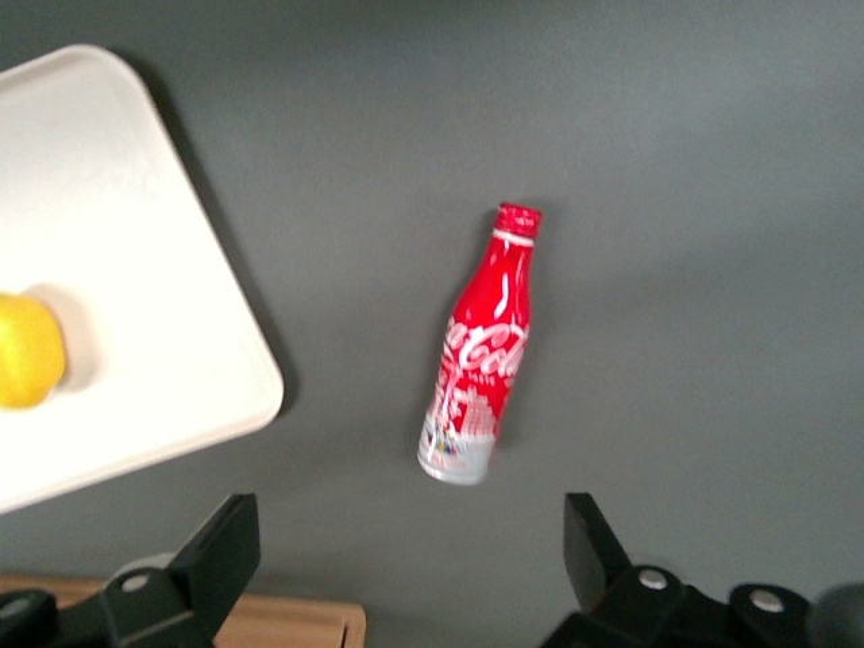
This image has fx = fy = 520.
Moving the yellow lemon away from the photo's centre by pulling: which side is the puller on, left or right? Answer in JSON.
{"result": "left"}
Shove the coke bottle @ 482,344 away from the yellow lemon: does it go left or right in this picture? Answer in JSON.
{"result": "right"}
